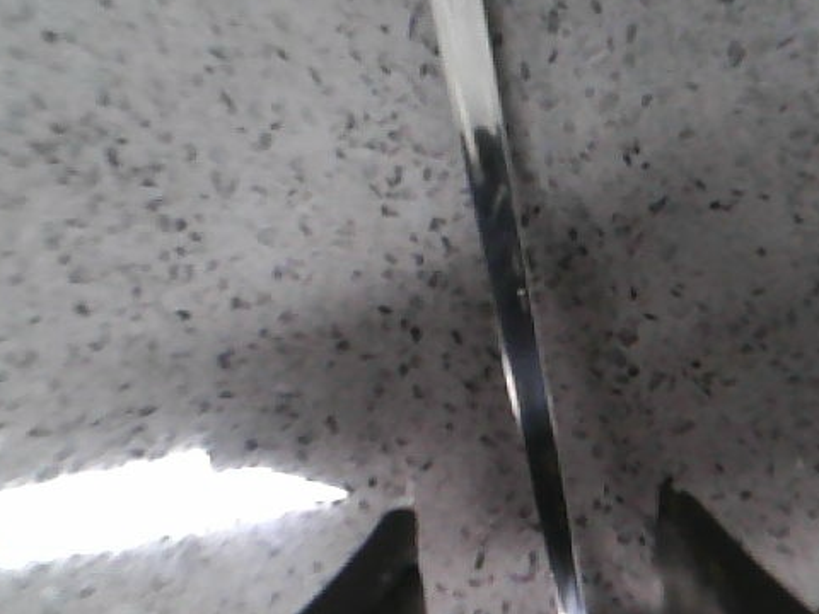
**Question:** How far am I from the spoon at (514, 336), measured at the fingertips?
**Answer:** About 1.7 inches straight-line.

